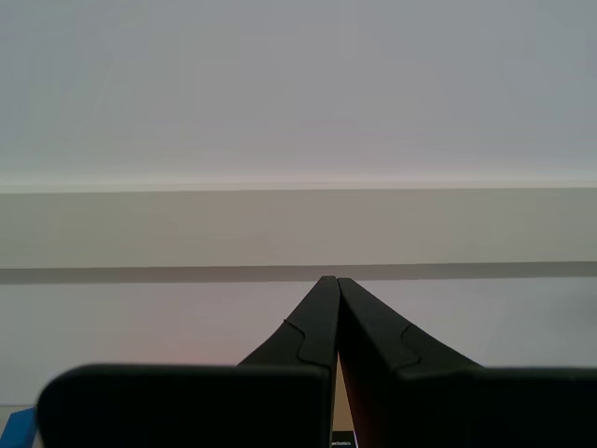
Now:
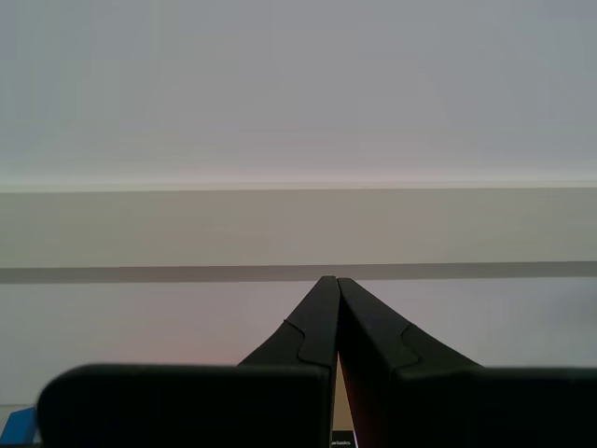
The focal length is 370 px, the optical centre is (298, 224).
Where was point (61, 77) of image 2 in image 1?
out of view
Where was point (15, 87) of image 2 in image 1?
out of view
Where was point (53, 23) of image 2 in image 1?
out of view
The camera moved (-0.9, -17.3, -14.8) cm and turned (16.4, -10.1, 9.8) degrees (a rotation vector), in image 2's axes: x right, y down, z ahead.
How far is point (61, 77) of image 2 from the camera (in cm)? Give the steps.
In image 1: out of view, so can't triangulate
Depth ≈ 26.0 cm
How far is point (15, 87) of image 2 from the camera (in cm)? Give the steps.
In image 1: out of view, so can't triangulate
Depth ≈ 26.4 cm
